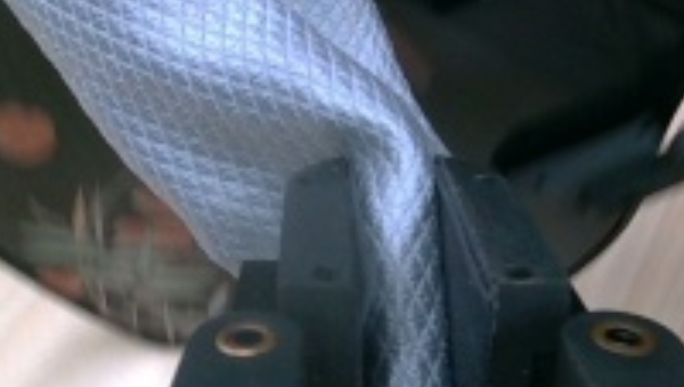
**Question:** What depth would a depth sensor at the camera report for point 107,97? Round it.
**Answer:** 10 cm

**Question:** What's the distance to point 87,22 from the camera position? Round it.
**Answer:** 10 cm

**Question:** Find the cloth and give the pixel.
**Answer:** 193,22

